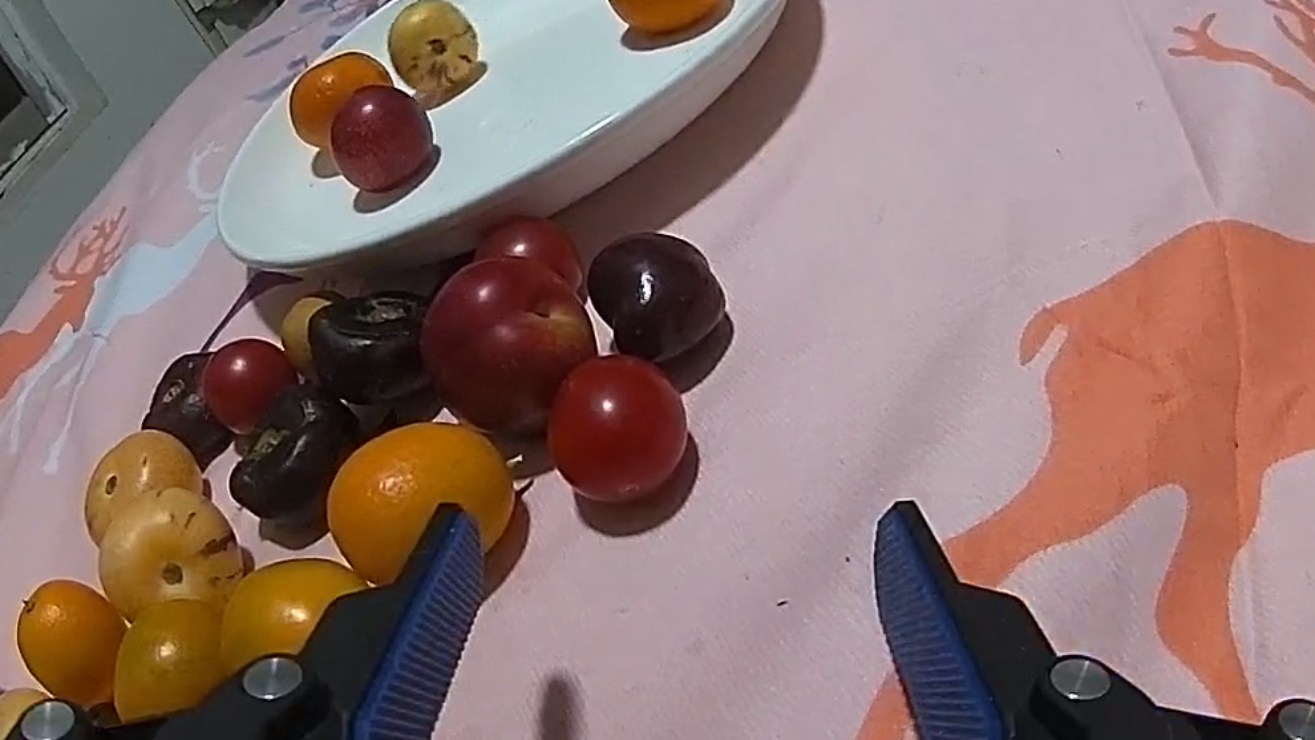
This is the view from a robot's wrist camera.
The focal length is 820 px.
From the camera's viewpoint, would 'go right of the large orange at [67, 626]' be a good hint for finding the red tomato-like fruit at [620, 435]? Format: JSON
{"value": "yes"}
Reading the image from left to right, which do you come to first, the orange fruit at [399, 476] or the large orange at [67, 626]? Format: JSON
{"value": "the large orange"}
Would a robot that believes the orange fruit at [399, 476] is further right than the red tomato-like fruit at [620, 435] in this view be mistaken? Format: JSON
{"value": "yes"}
